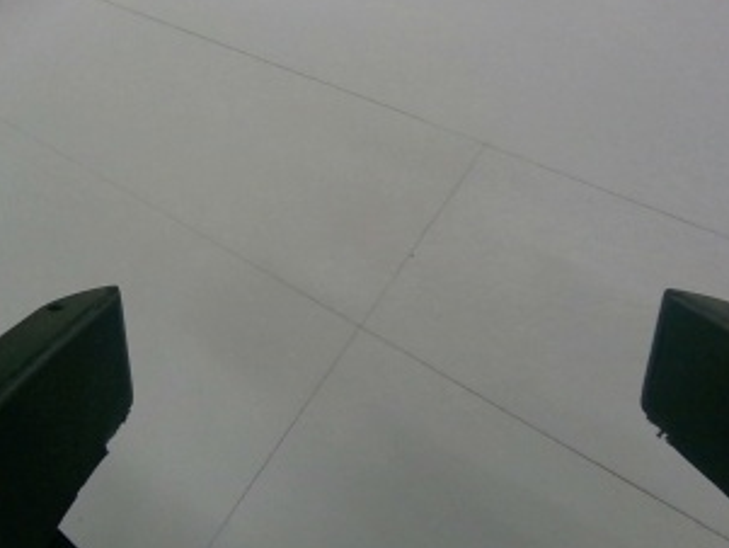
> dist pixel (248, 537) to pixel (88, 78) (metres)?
0.235 meters.
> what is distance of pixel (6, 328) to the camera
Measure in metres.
0.199 meters.
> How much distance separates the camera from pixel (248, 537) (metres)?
0.158 meters.
